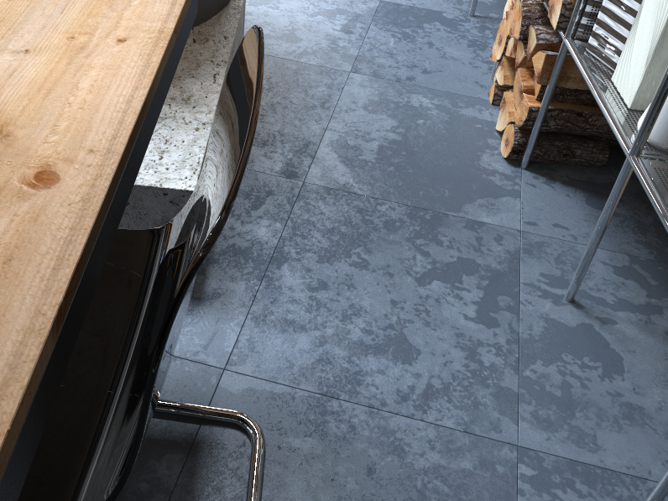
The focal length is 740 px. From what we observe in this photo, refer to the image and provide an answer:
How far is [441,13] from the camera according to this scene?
3.10 meters

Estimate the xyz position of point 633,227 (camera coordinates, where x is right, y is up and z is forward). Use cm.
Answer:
(82, 7, 209)

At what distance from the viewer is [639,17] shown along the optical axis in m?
1.70

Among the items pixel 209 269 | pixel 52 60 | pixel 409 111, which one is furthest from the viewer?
pixel 409 111

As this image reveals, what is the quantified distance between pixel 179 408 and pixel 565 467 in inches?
29.4

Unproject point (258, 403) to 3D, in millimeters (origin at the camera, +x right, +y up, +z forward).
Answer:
(-149, -301, 1477)

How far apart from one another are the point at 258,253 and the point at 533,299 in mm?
670

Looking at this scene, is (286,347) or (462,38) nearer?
(286,347)

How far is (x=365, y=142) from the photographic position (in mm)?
2257

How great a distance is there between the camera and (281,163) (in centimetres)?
212

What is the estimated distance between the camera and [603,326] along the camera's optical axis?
5.82ft

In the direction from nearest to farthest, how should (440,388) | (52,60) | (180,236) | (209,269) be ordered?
(52,60) < (180,236) < (440,388) < (209,269)

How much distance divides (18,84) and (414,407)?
0.98m

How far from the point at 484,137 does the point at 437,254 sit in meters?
0.63

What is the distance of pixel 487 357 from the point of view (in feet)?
5.42

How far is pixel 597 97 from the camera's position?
1.75 metres

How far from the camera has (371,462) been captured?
1.41 meters

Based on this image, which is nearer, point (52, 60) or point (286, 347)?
point (52, 60)

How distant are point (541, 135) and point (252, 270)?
1.02 metres

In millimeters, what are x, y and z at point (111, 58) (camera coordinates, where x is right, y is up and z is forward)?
(-300, 259, 982)

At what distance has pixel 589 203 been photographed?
7.07ft

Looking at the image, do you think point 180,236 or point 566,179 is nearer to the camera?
point 180,236

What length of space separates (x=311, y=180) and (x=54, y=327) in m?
1.48
